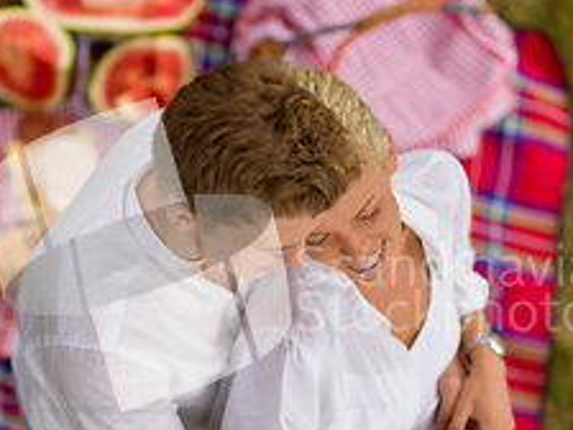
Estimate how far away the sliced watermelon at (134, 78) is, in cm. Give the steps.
Endpoints: (88, 80), (194, 70)
Actual size ≈ 37.1 cm
Size in the image = √((194 - 88)² + (80 - 70)²) = 106 px
Focal length ≈ 910 px
Distance = focal length · actual size / size in the image = 910 · 37.1 / 106 = 318.5 cm
